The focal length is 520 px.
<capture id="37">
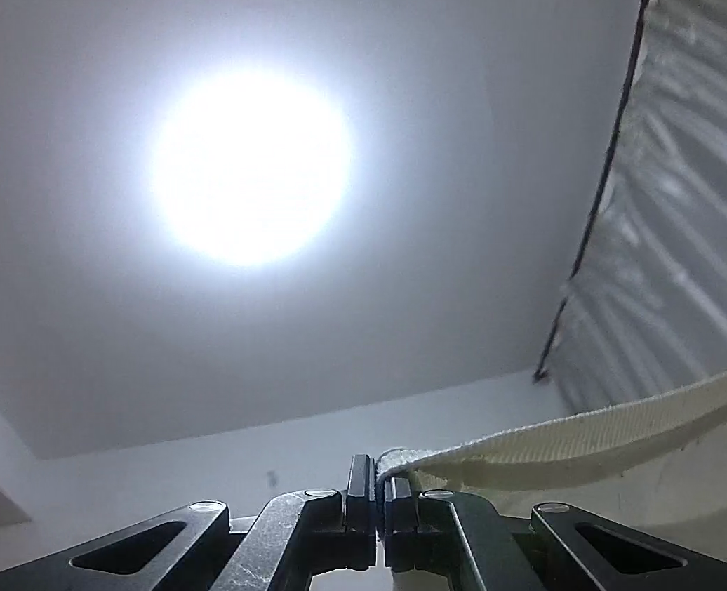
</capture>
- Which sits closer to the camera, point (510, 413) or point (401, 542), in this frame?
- Point (401, 542)
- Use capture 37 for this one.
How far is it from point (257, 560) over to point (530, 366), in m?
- 2.53 m
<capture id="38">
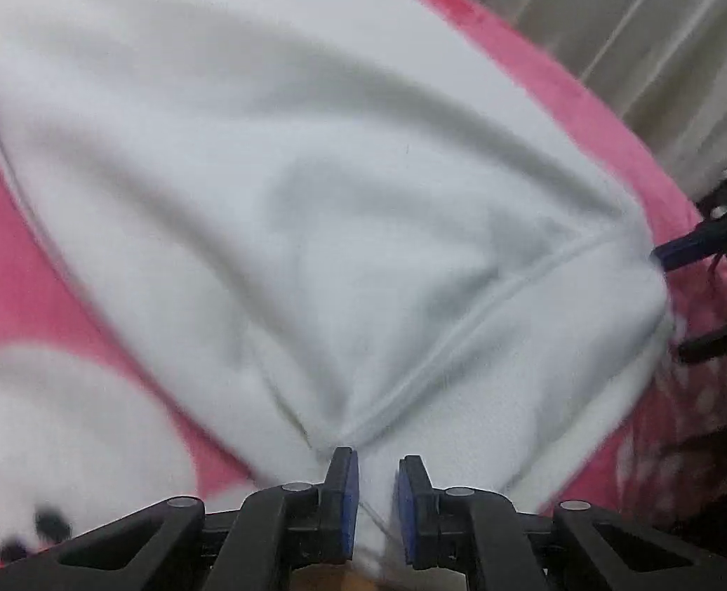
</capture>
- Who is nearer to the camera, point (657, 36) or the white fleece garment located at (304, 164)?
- The white fleece garment located at (304, 164)
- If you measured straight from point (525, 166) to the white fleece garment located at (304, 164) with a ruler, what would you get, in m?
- 0.10 m
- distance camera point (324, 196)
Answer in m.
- 0.19 m
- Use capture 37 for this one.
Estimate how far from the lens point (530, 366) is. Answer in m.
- 2.45 m
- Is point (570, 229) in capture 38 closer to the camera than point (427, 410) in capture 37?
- Yes
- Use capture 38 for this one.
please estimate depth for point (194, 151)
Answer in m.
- 0.18 m
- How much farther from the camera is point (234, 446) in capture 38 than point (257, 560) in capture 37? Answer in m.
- 0.08 m
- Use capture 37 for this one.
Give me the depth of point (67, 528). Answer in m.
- 2.00 m
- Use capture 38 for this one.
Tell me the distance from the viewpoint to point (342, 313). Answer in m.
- 0.17 m
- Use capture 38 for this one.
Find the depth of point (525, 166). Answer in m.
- 0.22 m
